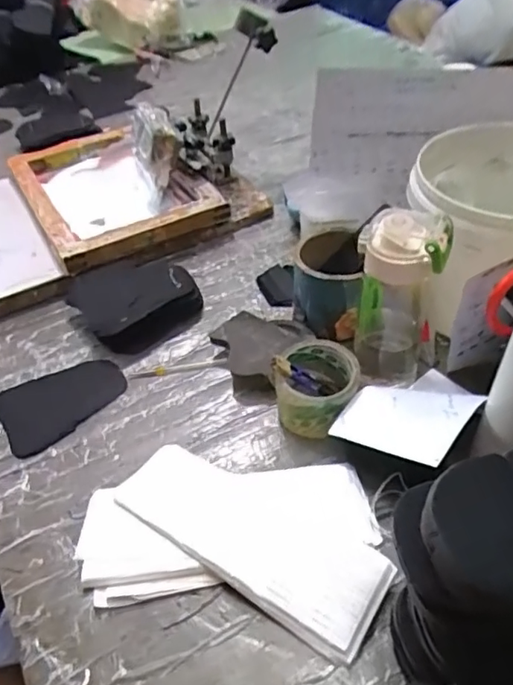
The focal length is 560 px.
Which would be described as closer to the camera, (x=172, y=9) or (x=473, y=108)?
(x=473, y=108)

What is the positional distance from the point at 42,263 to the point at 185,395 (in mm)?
318

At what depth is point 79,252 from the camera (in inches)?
31.18

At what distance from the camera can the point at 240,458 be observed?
2.001ft

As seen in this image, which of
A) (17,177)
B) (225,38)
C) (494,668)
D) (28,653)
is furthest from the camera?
(225,38)

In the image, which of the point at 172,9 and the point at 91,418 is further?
the point at 172,9

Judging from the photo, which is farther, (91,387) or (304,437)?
(91,387)

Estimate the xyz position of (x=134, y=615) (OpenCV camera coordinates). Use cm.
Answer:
(-10.7, 23.8, 49.5)

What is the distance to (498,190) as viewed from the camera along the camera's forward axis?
2.152ft

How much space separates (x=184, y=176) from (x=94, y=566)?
61.5 cm

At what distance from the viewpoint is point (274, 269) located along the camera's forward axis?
2.686 ft

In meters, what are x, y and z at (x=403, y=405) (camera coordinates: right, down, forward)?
(0.146, 0.062, 0.558)

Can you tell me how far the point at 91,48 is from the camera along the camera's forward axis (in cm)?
166.7

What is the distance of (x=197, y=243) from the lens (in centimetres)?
87.1

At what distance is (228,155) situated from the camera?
3.198 feet

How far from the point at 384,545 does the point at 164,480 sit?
0.223 m

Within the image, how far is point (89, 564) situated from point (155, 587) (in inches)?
2.56

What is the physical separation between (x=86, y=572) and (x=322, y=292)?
0.390m

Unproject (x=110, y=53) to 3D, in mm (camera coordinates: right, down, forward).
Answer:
(-428, -846, 1620)

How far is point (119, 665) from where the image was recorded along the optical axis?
1.530ft

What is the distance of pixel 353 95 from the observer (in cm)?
66.7

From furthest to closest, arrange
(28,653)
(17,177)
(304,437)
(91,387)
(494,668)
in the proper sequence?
(17,177), (91,387), (304,437), (28,653), (494,668)

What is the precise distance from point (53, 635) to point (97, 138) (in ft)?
2.828
